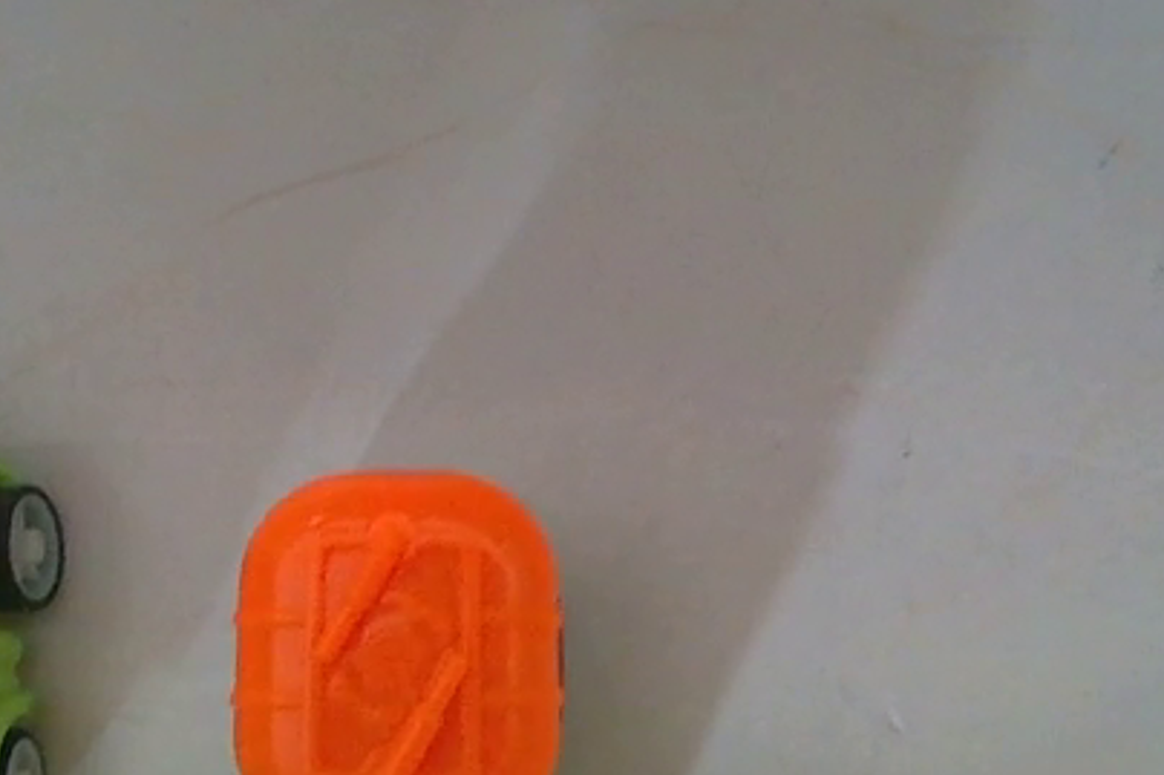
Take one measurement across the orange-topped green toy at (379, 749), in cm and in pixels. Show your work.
Physical size ≈ 2.4 cm
Edge pixels: (238, 754), (557, 743)
Apparent size = √((557 - 238)² + (754 - 743)²) = 319 px
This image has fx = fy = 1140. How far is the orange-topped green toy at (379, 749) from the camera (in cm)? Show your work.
Distance from the camera = focal length × physical size / apparent size = 1140 × 2.4 / 319 = 8.6 cm
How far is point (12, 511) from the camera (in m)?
0.110
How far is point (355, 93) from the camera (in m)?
0.130
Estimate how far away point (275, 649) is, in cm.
8.4
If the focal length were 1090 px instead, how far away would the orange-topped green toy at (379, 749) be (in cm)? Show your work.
Distance from the camera = focal length × physical size / apparent size = 1090 × 2.4 / 319 = 8.2 cm
